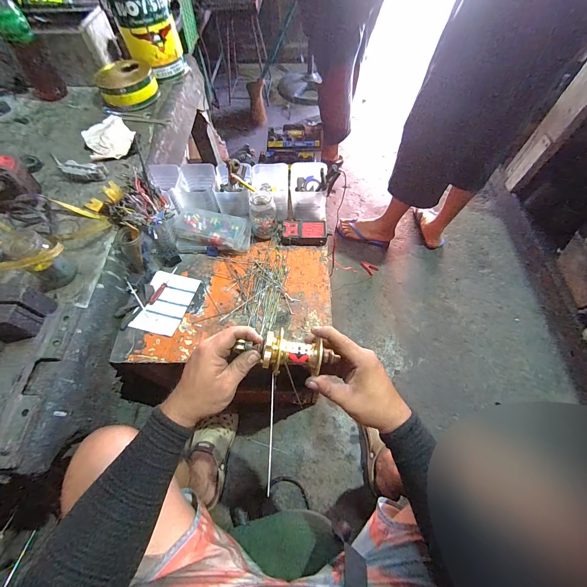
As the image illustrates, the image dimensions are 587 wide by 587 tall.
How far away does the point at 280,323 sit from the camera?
598 mm

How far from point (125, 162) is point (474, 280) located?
4.291 feet

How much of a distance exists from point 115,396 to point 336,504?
676 mm

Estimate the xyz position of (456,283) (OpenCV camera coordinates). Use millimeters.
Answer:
(685, -40, 1220)

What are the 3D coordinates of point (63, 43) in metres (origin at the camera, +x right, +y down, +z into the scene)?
(-0.685, -0.743, 0.863)

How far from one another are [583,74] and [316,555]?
1667 millimetres

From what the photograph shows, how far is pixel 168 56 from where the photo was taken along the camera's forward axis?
90.1 centimetres

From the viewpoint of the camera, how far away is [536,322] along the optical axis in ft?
3.719

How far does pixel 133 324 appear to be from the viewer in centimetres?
60.1

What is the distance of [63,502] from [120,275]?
0.397 m

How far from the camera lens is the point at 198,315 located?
61.2cm

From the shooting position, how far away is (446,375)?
3.327 ft

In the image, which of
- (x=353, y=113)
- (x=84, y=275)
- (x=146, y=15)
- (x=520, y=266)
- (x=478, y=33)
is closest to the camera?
(x=84, y=275)

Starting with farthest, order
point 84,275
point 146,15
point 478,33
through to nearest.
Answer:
1. point 146,15
2. point 478,33
3. point 84,275

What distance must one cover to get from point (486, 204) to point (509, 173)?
15.2cm

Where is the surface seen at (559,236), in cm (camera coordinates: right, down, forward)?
(106.6, -22.7, 116.3)

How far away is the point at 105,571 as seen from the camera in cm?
33.3

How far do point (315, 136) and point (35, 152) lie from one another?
3.493ft

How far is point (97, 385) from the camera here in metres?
0.532

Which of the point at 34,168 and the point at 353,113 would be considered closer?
the point at 34,168

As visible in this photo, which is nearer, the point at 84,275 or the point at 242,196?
the point at 84,275

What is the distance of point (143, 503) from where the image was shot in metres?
0.367
